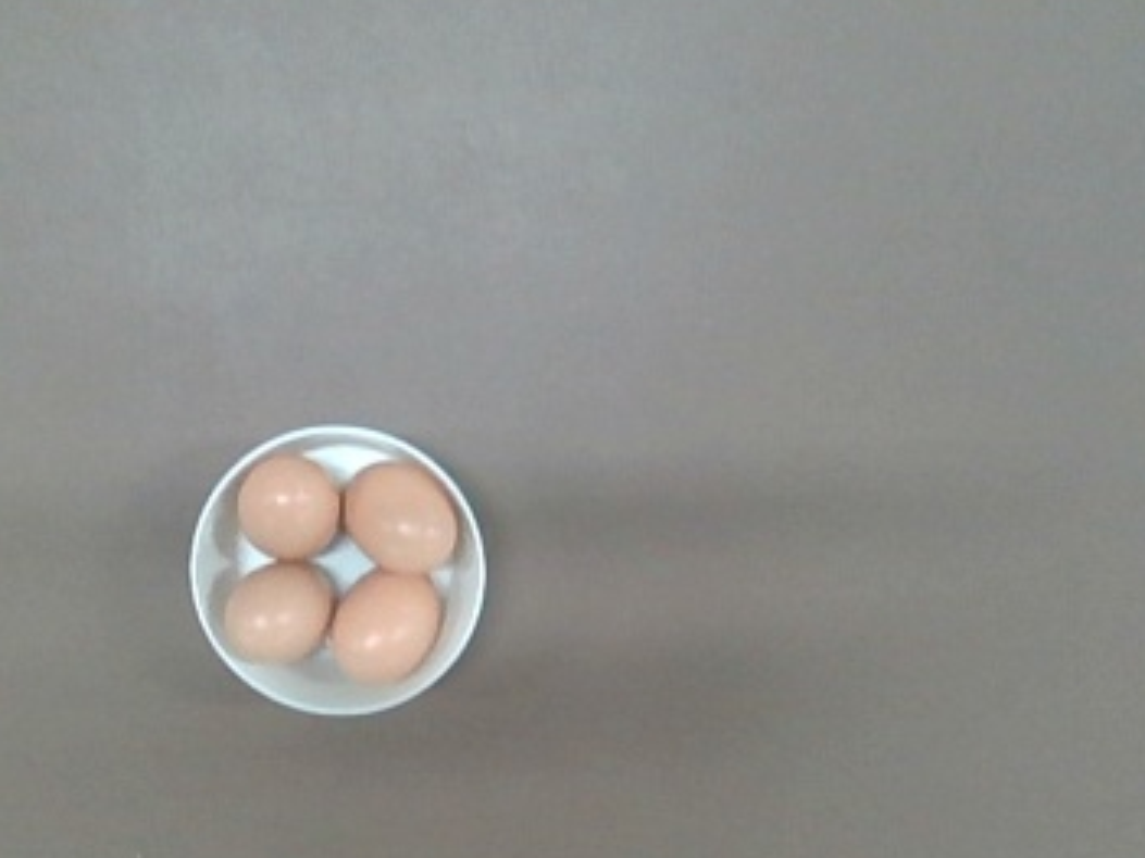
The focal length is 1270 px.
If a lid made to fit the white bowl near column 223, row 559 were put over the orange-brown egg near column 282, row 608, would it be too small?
no

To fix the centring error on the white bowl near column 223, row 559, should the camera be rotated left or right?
left

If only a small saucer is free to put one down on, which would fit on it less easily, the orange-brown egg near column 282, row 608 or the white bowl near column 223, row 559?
the white bowl

